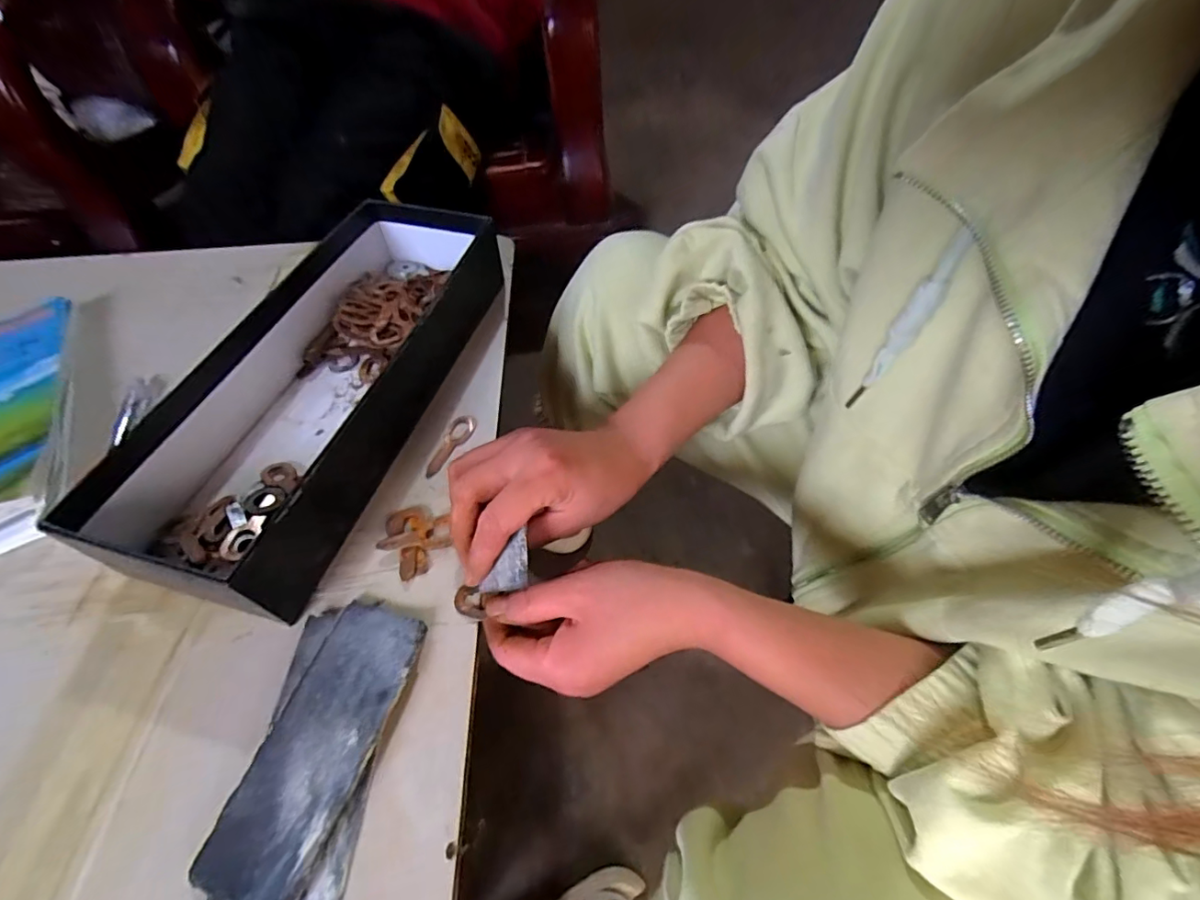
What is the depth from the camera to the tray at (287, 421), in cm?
39.4
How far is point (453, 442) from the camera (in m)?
0.378
